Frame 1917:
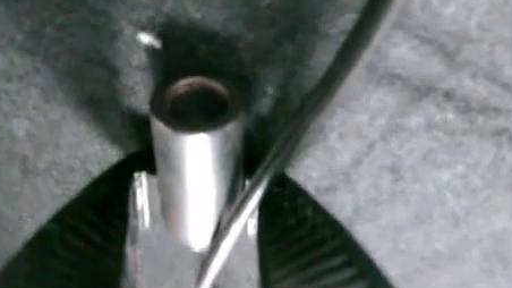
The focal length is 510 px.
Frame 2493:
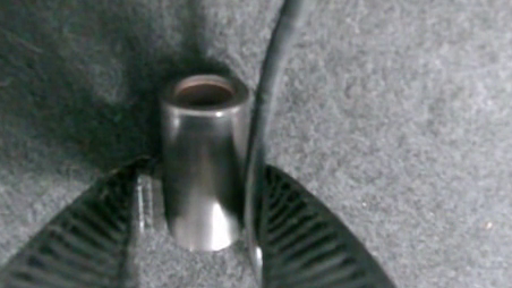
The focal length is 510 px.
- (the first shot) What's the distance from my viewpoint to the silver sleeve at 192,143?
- The camera is 102 millimetres from the silver sleeve at 192,143.
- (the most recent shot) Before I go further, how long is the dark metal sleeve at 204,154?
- It's about 44 millimetres long.
